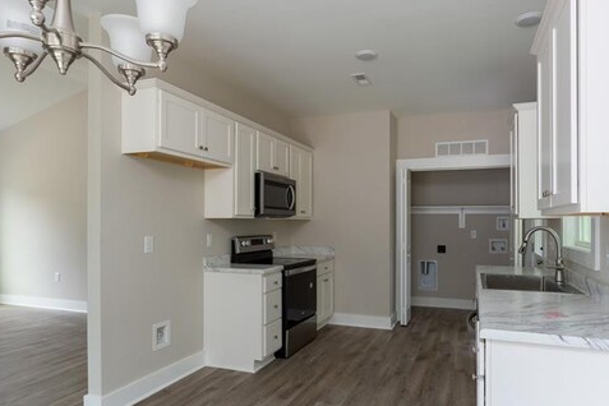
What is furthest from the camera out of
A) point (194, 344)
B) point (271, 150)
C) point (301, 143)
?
point (301, 143)

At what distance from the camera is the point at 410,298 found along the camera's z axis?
5510 millimetres

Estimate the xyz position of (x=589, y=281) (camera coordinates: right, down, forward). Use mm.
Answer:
(1603, 441, 2104)

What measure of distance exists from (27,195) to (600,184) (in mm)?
7119

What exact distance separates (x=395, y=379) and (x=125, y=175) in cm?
257

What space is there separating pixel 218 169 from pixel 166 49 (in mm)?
2112

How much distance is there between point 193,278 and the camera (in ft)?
11.4

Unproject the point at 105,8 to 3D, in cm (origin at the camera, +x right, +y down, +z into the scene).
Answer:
(-124, -122, 266)

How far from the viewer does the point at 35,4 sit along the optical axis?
119 cm

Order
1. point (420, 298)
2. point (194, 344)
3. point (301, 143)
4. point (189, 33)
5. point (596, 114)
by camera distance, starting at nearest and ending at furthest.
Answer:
point (596, 114) → point (189, 33) → point (194, 344) → point (301, 143) → point (420, 298)

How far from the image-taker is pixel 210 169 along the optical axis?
3581 mm

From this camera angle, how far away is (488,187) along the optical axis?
5770 millimetres

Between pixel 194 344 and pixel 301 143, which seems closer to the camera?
pixel 194 344

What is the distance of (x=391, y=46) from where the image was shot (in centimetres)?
303

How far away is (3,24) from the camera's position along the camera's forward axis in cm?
160

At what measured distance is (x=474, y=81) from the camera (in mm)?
3654

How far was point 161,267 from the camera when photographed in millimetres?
3133

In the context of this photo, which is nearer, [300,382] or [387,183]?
[300,382]

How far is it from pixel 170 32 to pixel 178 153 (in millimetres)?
1528

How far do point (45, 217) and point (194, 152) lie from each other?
431 cm

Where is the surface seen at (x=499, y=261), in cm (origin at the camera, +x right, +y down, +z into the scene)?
(284, 84, 553)

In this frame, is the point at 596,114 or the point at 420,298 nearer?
the point at 596,114

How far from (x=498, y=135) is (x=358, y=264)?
2.27 metres
